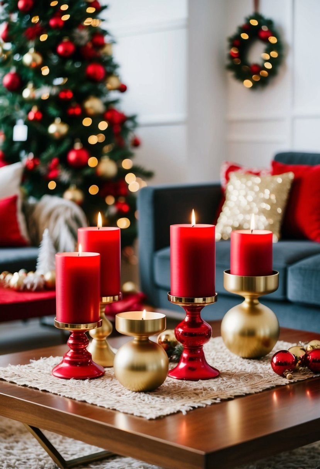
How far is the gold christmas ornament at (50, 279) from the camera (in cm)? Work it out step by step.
Edges: (49, 271), (49, 289)
Real span ~ 7.2 cm
Span in pixels = 289 - 271 = 18 px
Focal length ~ 680 px
Depth = focal length * real span / span in pixels = 680 * 7.2 / 18 = 272.0 cm
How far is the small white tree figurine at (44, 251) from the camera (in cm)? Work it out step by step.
Edges: (48, 229), (43, 274)
Real span ~ 19.2 cm
Span in pixels = sqrt((48 - 43)**2 + (274 - 229)**2) = 45 px
Depth = focal length * real span / span in pixels = 680 * 19.2 / 45 = 290.1 cm
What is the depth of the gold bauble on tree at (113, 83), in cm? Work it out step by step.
Edges: (105, 83), (120, 83)
Real span ~ 8.7 cm
Span in pixels = 120 - 105 = 15 px
Depth = focal length * real span / span in pixels = 680 * 8.7 / 15 = 394.4 cm
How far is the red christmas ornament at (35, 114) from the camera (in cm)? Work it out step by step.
Edges: (35, 105), (35, 120)
Real span ~ 8.3 cm
Span in pixels = 120 - 105 = 15 px
Depth = focal length * real span / span in pixels = 680 * 8.3 / 15 = 376.3 cm
